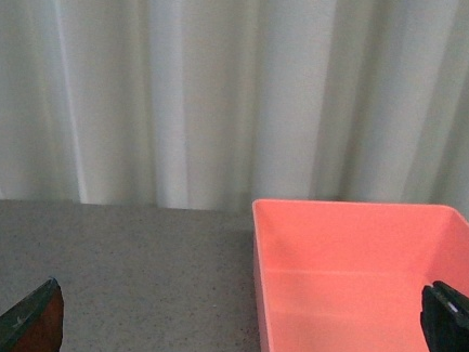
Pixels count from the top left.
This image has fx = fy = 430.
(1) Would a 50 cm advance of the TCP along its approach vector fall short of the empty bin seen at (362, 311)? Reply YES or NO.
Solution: NO
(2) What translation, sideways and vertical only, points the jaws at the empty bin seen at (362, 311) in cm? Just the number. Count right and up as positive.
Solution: (18, -29)
